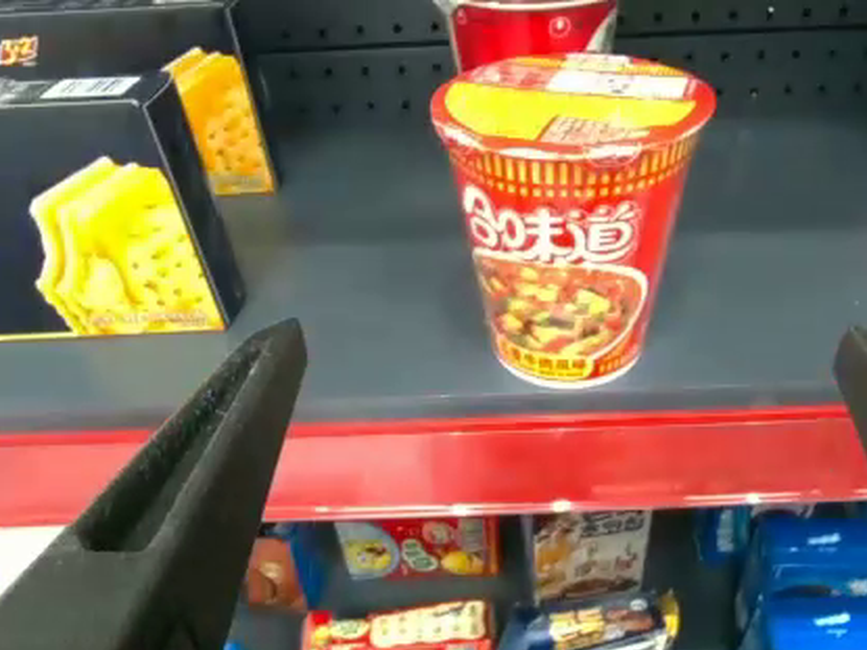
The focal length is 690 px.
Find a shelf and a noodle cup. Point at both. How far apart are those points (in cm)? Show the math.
Shelf: pixel (790, 314), depth ≈ 28.5 cm
Noodle cup: pixel (571, 220), depth ≈ 20.4 cm
Offset in the image plane ≈ 9.9 cm
Depth offset = 28.5 − 20.4 = 8.1 cm
Total distance = √(offset in the image plane² + depth offset²) = √(9.9² + 8.1²) = 12.8 cm
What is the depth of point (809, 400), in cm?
25.3
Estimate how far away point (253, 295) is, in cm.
30.8
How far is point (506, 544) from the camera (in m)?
0.622
